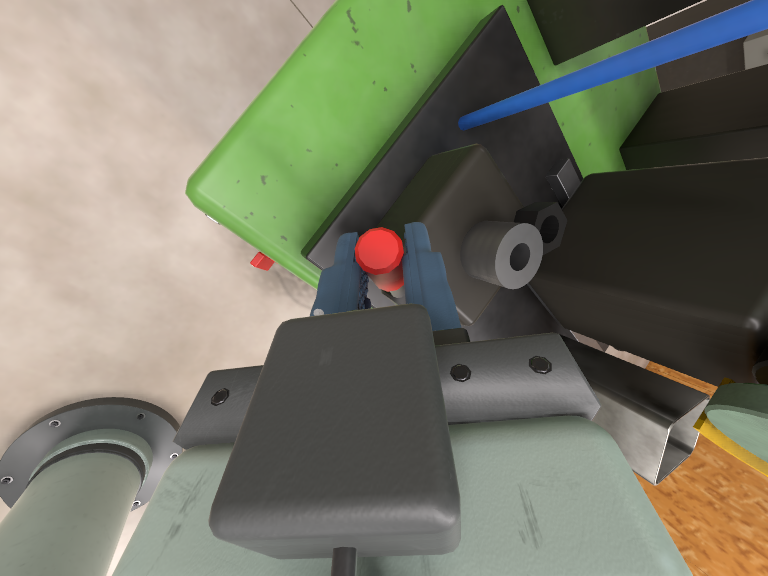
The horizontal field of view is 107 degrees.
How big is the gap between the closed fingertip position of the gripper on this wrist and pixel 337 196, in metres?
0.135

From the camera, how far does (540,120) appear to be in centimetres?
31.0

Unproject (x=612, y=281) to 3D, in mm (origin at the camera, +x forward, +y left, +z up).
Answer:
(245, -194, 6)

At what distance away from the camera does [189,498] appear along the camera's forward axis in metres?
0.056

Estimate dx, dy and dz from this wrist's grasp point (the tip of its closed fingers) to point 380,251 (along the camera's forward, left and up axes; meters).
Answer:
(-0.034, 0.002, -0.005)

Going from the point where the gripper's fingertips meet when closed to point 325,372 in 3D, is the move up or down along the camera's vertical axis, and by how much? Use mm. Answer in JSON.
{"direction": "down", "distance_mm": 35}

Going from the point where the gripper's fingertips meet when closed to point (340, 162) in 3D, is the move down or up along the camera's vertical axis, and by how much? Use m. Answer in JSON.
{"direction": "up", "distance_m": 0.093}

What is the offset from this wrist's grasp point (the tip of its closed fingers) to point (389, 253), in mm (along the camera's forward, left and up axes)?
(-35, -2, -6)

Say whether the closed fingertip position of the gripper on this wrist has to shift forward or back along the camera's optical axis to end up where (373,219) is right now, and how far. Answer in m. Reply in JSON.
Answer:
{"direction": "forward", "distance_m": 0.100}

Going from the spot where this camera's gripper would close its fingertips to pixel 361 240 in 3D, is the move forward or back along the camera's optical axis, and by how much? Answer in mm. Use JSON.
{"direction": "back", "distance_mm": 33}

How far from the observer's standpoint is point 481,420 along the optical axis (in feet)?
0.197

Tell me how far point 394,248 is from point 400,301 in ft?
0.357

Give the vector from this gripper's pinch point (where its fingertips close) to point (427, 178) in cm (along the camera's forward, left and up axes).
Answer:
(7.4, -3.4, 6.7)

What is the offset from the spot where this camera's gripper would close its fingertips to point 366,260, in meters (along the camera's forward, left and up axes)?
(-0.034, 0.008, -0.009)

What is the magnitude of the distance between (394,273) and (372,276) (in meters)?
0.010

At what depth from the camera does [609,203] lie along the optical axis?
11.38 inches

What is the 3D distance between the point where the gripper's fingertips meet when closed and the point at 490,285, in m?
0.124

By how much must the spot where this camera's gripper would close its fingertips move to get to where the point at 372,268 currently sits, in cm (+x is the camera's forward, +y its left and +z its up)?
(-3.5, 0.6, -1.3)

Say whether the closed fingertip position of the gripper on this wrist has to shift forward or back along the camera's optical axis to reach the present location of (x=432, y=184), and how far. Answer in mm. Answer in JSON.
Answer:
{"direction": "forward", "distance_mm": 61}
